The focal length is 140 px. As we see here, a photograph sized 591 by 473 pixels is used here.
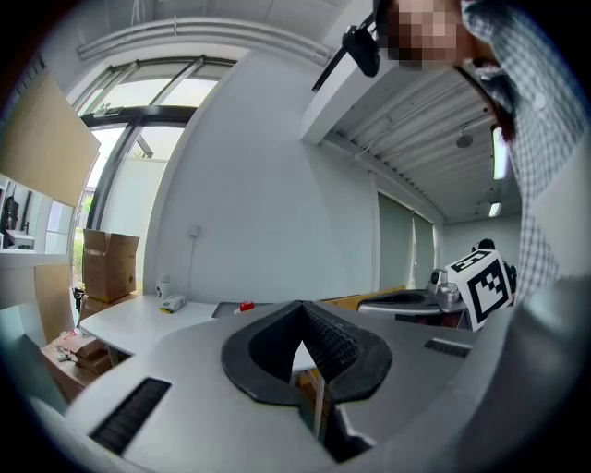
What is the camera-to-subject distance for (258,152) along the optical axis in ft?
3.839

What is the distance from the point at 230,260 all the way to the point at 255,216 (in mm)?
407

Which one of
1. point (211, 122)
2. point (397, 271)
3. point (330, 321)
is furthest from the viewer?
point (397, 271)

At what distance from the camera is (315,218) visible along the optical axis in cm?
134.5

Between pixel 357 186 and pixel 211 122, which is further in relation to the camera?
pixel 357 186

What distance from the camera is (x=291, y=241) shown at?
48.05 inches

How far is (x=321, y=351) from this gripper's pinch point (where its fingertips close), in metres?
0.042

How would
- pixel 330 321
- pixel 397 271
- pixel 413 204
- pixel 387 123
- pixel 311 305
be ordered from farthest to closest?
pixel 413 204 > pixel 397 271 > pixel 387 123 > pixel 311 305 > pixel 330 321

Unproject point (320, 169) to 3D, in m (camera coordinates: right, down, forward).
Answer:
(0.253, -0.733, 1.443)

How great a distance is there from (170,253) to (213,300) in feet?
1.594

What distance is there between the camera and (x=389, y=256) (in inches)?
83.15

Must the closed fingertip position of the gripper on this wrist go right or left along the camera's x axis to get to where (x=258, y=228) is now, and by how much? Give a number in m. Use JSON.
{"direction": "left", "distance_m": 0.335}

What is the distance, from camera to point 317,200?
1377mm

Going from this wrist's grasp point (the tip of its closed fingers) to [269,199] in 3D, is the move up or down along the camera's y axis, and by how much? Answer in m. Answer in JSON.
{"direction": "up", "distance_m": 0.373}

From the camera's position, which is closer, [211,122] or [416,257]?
[211,122]

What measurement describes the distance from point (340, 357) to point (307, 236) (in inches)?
48.39

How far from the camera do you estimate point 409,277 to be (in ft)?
8.009

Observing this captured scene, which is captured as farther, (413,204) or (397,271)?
(413,204)

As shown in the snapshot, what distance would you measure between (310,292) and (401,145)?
2.201 meters

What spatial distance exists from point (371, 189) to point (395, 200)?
98.6 centimetres

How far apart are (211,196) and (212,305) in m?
0.814

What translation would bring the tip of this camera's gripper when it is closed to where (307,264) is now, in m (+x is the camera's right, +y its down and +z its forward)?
(0.084, 0.214, 1.156)

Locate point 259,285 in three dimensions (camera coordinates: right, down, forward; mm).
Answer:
(-308, 400, 1072)

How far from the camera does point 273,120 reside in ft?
4.163

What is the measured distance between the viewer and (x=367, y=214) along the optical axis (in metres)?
1.682

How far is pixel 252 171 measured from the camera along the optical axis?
1.136 meters

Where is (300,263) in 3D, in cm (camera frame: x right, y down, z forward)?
(2.4, 25.3, 123.5)
